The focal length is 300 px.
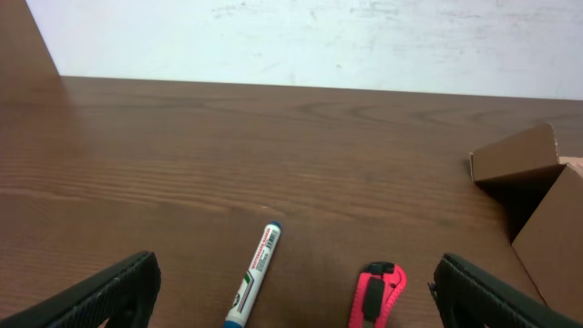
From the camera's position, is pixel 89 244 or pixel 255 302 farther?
pixel 89 244

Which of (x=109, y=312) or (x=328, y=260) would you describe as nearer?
(x=109, y=312)

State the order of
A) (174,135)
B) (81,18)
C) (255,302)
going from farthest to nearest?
(81,18) > (174,135) > (255,302)

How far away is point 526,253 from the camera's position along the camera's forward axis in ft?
0.851

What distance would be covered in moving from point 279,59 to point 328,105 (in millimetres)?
133

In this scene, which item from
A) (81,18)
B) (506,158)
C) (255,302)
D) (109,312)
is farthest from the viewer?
(81,18)

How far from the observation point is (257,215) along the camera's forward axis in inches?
12.37

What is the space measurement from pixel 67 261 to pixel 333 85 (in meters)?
0.487

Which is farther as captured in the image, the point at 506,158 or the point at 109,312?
the point at 506,158

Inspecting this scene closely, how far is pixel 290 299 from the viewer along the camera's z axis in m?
0.240

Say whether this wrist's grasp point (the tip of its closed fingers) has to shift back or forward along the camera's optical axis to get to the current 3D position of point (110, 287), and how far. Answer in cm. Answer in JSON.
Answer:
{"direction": "back", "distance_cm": 2.1}

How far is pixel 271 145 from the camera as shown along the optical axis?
1.384 feet

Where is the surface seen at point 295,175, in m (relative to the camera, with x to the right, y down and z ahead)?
(0.002, 0.014, 0.369)

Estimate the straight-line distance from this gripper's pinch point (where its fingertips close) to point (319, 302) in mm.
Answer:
165

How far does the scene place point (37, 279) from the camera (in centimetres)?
25.1

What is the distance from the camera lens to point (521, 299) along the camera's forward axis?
6.6 centimetres

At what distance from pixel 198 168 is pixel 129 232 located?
115 mm

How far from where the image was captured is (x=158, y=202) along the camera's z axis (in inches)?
12.91

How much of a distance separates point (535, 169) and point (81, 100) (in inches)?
26.40

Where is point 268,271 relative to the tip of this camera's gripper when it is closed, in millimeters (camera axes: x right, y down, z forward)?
(-22, 60, 166)

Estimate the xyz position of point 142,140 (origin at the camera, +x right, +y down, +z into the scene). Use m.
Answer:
(-0.221, -0.034, 0.430)

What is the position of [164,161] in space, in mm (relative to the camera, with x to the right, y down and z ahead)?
(-171, -3, 389)

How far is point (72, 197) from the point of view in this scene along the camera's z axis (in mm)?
333

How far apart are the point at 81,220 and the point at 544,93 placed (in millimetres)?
757

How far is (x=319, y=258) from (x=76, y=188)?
0.296m

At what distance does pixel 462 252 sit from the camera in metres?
0.279

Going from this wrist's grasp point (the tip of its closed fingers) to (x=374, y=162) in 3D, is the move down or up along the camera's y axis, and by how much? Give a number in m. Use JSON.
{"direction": "up", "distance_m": 0.036}
